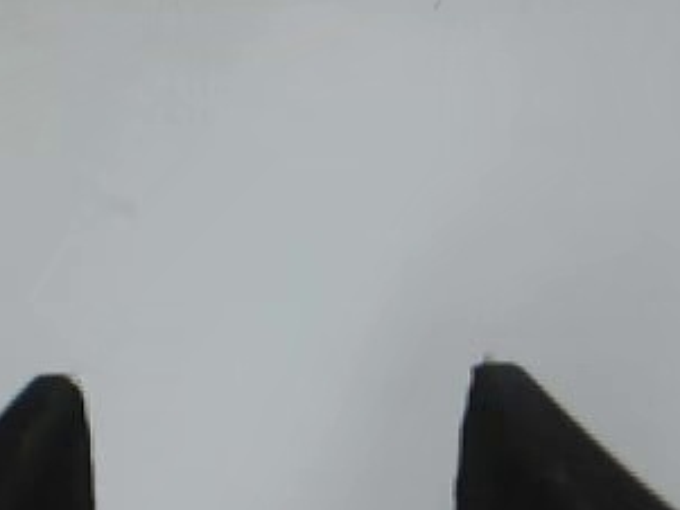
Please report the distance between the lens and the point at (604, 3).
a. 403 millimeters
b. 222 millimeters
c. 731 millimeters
a
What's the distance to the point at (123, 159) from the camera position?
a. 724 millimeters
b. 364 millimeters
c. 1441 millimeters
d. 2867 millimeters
b
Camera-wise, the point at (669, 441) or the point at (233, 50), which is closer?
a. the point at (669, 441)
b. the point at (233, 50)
a
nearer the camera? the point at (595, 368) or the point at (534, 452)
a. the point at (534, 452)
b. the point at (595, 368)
a
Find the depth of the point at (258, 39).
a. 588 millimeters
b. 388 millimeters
b
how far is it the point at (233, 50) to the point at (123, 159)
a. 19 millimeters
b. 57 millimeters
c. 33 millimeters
b
